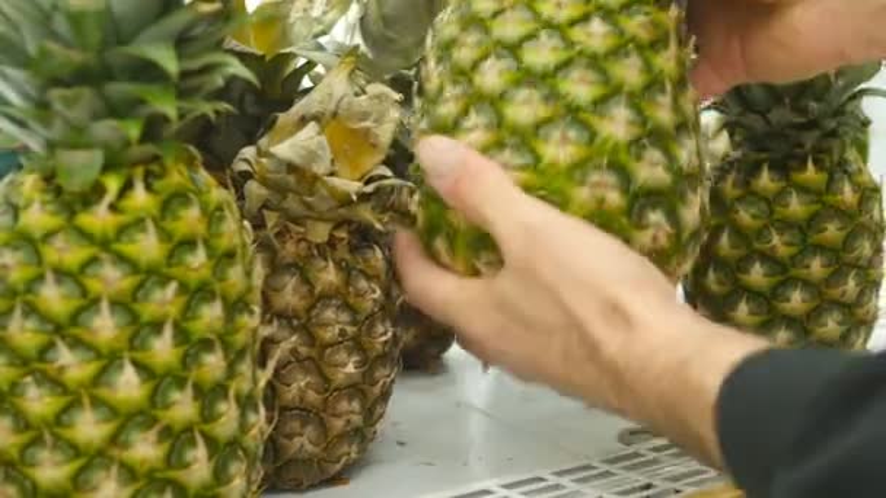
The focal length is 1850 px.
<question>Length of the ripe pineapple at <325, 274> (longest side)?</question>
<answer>230 millimeters</answer>
